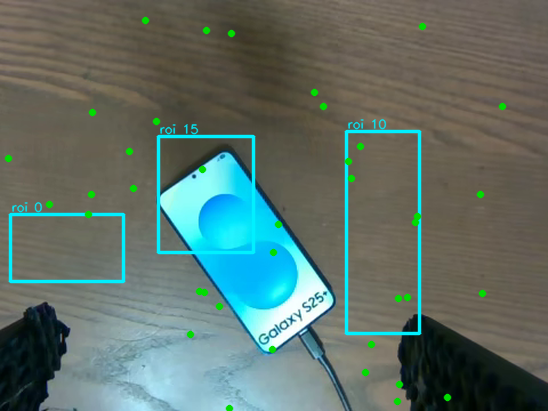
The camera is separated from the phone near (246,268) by 0.30 meters.
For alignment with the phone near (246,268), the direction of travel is right.
